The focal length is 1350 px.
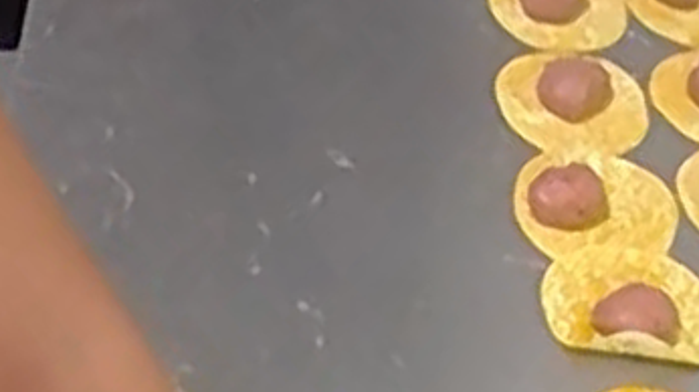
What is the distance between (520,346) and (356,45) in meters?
0.220

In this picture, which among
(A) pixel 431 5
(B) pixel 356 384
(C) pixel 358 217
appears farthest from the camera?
(A) pixel 431 5

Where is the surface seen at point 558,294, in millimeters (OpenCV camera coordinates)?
(100, 47, 647)

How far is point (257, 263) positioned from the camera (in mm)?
641

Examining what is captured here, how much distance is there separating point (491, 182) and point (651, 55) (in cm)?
15.6

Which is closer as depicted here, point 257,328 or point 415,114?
point 257,328

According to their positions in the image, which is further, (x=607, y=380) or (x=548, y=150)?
(x=548, y=150)

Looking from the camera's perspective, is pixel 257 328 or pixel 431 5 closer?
pixel 257 328

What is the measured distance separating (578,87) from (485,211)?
11.0 cm

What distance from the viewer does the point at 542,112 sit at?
2.397 ft

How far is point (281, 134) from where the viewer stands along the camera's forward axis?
70.3 cm

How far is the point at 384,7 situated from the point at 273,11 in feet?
0.221

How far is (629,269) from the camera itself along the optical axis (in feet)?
2.174

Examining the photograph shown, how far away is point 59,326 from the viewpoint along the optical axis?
0.326 metres

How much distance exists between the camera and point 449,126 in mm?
723

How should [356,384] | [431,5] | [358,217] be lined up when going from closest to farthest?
[356,384] < [358,217] < [431,5]

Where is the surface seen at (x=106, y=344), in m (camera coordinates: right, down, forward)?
(-0.061, 0.037, 0.334)

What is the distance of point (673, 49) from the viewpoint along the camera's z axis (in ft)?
2.565

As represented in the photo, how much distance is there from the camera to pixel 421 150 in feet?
2.308

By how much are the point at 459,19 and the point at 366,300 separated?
0.226 metres

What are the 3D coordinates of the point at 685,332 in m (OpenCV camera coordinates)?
(0.158, 0.064, 0.634)

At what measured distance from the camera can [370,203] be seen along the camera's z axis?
0.676m

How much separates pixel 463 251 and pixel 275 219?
0.306ft
